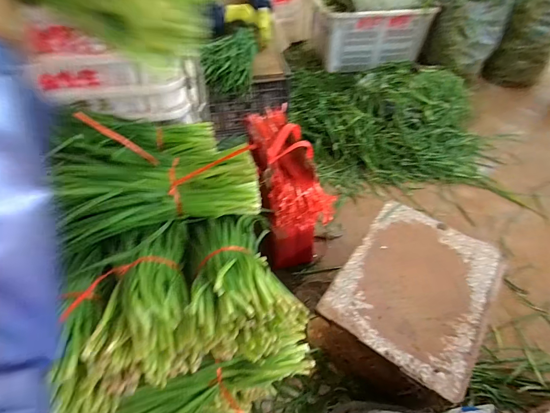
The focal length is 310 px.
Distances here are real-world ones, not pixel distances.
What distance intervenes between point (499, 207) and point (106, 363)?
1340 mm

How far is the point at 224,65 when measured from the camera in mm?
1199

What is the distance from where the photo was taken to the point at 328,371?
85.2 cm

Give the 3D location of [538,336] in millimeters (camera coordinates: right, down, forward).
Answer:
(748, 370, 879)

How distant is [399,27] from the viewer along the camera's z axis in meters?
1.503

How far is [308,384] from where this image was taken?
0.818 metres

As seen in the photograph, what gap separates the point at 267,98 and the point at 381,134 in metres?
0.514

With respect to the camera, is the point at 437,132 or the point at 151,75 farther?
the point at 437,132

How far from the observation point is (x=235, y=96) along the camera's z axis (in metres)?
1.285

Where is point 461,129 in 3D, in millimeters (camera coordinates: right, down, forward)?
(789, -326, 1307)

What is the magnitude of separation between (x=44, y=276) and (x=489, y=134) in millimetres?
1789

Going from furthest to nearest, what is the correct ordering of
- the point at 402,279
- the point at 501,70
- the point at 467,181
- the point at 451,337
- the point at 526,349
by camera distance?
the point at 501,70 > the point at 467,181 > the point at 526,349 > the point at 402,279 > the point at 451,337

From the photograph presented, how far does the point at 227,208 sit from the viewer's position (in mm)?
495

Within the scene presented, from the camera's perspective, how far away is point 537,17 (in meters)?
1.292

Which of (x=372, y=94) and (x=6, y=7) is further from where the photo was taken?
(x=372, y=94)

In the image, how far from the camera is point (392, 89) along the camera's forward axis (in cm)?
126.4

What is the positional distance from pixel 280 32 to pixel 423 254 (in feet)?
4.310

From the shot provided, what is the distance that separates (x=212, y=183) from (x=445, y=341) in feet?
1.912

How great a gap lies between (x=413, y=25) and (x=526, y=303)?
1312mm

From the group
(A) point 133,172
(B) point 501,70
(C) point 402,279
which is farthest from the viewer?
(B) point 501,70

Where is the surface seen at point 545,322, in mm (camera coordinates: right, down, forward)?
(775, 331, 885)

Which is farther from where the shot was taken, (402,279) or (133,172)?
(402,279)

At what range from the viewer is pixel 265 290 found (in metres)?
0.365
